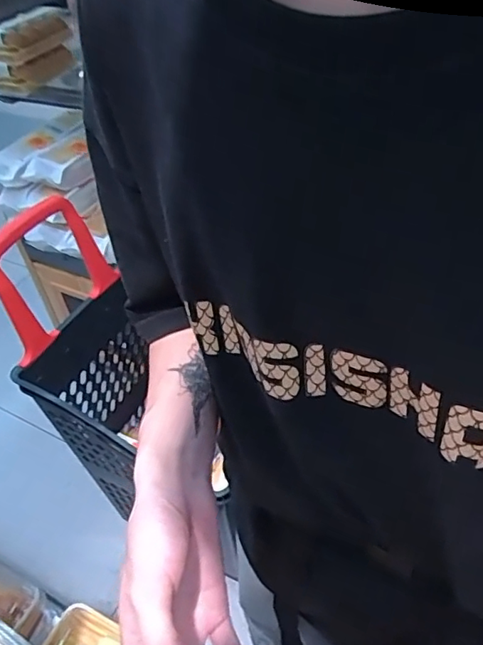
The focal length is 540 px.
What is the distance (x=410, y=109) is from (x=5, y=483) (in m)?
1.80

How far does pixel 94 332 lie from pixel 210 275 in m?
0.88

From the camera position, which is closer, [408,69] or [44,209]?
[408,69]

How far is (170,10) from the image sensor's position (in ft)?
0.77

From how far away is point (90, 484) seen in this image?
1718 mm

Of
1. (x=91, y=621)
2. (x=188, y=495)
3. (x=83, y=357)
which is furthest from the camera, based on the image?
(x=83, y=357)

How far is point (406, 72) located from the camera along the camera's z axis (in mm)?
208

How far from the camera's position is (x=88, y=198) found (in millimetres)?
1333

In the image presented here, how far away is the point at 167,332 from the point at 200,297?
104 millimetres

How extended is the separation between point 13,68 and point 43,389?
69.3 cm

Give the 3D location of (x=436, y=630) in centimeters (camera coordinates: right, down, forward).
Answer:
(14.1, 22.3, 39.6)

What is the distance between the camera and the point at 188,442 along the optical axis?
356mm

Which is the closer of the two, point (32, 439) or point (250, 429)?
point (250, 429)

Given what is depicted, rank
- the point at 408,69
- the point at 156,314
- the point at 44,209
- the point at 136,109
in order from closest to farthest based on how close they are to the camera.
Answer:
the point at 408,69 < the point at 136,109 < the point at 156,314 < the point at 44,209

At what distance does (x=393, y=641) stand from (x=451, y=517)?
0.20 metres

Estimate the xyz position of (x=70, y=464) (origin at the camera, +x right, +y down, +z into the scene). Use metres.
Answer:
(-0.566, 0.469, 1.787)

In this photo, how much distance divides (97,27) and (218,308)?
15.9 cm

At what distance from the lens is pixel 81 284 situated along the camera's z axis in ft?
4.70

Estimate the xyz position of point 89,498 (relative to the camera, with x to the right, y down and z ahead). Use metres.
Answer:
(-0.475, 0.550, 1.691)

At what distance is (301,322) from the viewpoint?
270mm

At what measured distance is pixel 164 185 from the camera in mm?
295

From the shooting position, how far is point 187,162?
266 mm

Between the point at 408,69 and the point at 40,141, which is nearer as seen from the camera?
the point at 408,69
